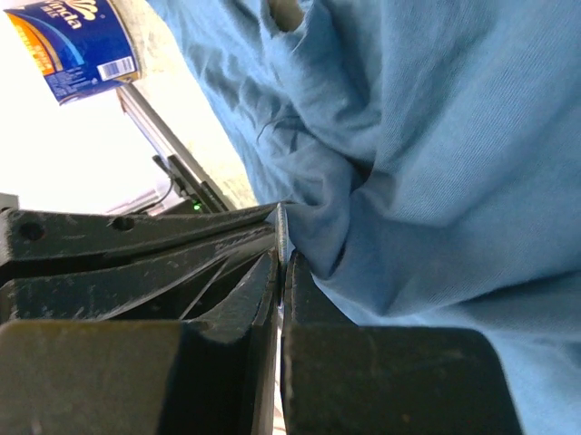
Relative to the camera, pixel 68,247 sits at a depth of 13.8 centimeters.
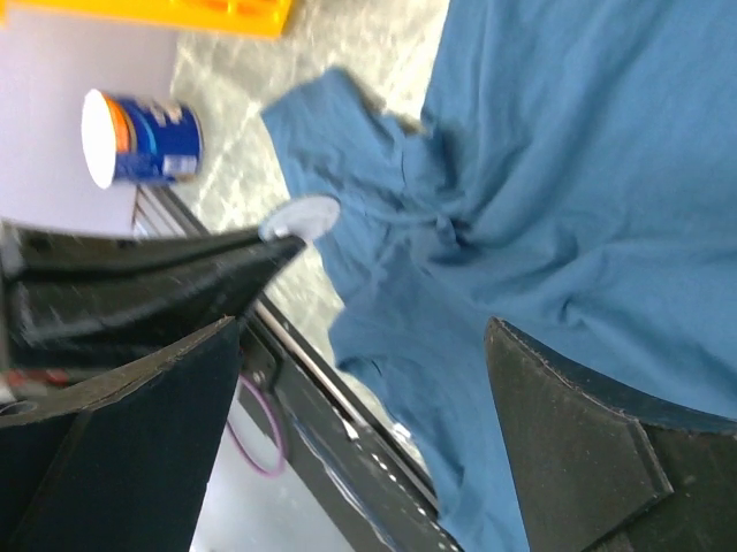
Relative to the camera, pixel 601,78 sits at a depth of 24.8 centimeters.
